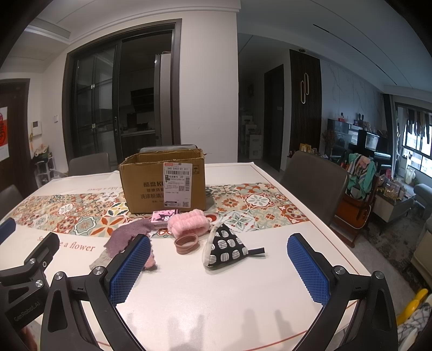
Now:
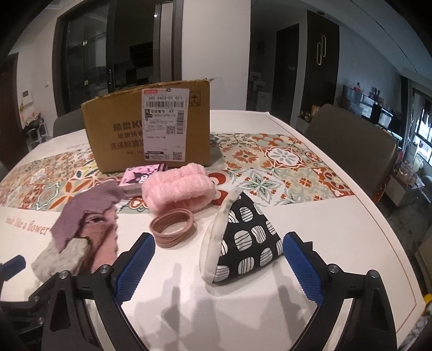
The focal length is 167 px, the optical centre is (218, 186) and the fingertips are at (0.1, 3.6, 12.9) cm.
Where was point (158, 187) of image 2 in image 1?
[178, 222]
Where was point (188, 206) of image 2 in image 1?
[194, 232]
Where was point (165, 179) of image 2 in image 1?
[182, 218]
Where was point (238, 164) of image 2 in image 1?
[224, 208]
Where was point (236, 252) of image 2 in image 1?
[219, 249]
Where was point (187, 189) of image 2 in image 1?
[194, 223]
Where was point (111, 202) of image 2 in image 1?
[146, 231]
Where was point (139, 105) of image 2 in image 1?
[162, 172]
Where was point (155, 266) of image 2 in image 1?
[177, 262]
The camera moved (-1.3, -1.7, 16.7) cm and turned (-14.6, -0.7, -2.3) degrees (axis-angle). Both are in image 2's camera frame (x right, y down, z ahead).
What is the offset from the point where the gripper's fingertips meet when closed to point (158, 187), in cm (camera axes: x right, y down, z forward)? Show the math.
Same point in image 1: (178, 222)
Lens distortion: small
Corrected for the turn = (178, 222) rotated by (14.6, 0.7, 2.3) degrees = (180, 177)
Parallax in x = 180 - 158 = 22 px
Pixels from centre = 180 - 218 = -38 px
Depth = (focal length · move right - pixels from centre · move ahead) / parallax = (167 · (-1.3) - (-38) · 16.7) / 22 = (-217.1 - (-634.6)) / 22 = 417.5 / 22 = 19.0 cm
Right of the camera ≈ -7.2 cm
Down from the camera ≈ 0.2 cm
Offset = (right, down, depth) - fingertips = (-7.2, 0.2, 19.0) - (0.1, 3.6, 12.9) = (-7.3, -3.4, 6.1) cm
Would the fingertips close on that exact spot? no
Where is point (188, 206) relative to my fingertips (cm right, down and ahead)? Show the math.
Same point in image 1: (194, 232)
Lens distortion: too large to triangulate
Depth ≈ 19.5 cm
Right of the camera = (x - centre x) · depth / focal length = (188 - 218) · 19.5 / 167 = -3.5 cm
Down from the camera = (y - centre y) · depth / focal length = (206 - 186) · 19.5 / 167 = 2.3 cm
Offset = (right, down, depth) - fingertips = (-3.5, 2.3, 19.5) - (0.1, 3.6, 12.9) = (-3.6, -1.3, 6.6) cm
Would the fingertips close on that exact spot? no
